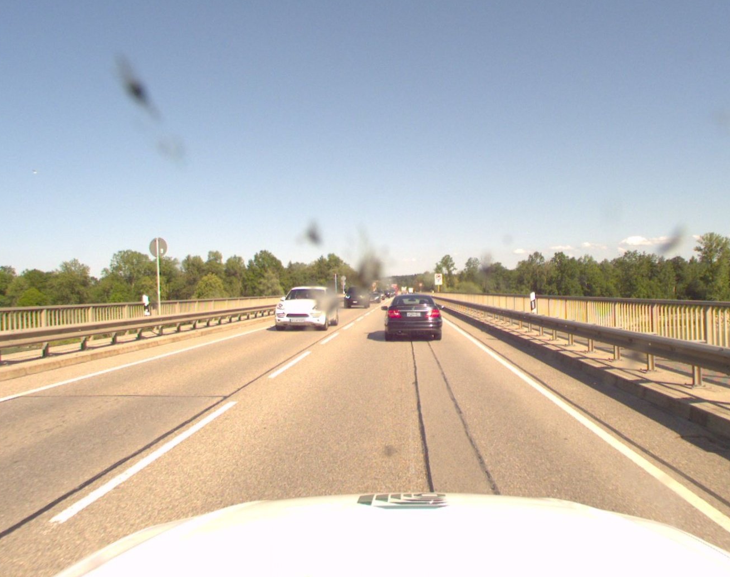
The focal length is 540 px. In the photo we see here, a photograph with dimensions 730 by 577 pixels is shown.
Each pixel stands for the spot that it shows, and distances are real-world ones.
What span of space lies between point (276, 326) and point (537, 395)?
16375 millimetres

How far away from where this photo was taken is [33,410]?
7.15 meters

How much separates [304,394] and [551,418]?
3491 millimetres

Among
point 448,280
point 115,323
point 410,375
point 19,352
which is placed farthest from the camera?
point 448,280

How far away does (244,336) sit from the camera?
59.2 ft

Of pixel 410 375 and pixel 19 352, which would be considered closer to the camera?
pixel 410 375

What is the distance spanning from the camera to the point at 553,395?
7287 mm

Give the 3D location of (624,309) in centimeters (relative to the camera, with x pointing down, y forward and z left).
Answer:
(47, 1177, -583)

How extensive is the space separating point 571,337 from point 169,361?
8.93 metres

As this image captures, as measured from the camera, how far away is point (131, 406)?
7.17 meters

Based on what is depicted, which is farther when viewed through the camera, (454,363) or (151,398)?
(454,363)

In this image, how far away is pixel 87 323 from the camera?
12344mm

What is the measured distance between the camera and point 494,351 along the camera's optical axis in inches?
488

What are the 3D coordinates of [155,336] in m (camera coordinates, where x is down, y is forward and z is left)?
(1.40, 16.43, 6.18)

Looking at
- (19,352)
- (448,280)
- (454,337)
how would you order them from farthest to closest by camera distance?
(448,280) > (454,337) > (19,352)

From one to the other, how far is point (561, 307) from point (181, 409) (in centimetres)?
1289

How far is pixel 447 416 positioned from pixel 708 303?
521 cm

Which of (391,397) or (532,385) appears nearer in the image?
(391,397)

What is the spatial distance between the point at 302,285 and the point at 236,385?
13857 millimetres

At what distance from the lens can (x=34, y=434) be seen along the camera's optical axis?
5951 millimetres

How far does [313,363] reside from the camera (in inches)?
437

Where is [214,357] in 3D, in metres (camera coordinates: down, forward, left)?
(1.53, 12.34, 3.35)

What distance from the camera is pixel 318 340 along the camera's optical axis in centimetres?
1629
